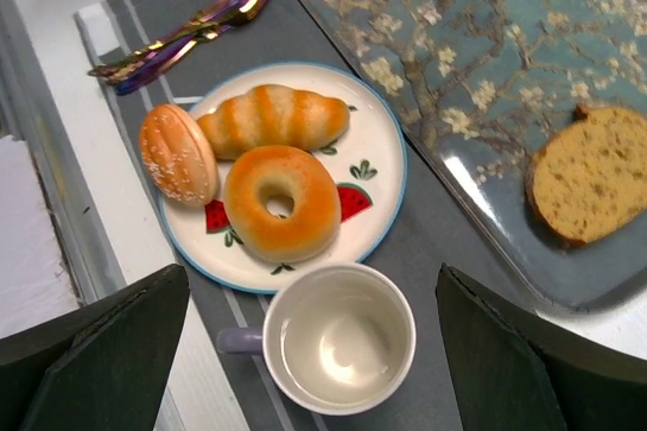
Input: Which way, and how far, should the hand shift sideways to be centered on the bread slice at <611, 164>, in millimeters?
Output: 209 millimeters to the right or so.
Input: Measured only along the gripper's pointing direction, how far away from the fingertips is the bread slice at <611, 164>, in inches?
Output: Roughly 6.5 inches ahead of the tips.
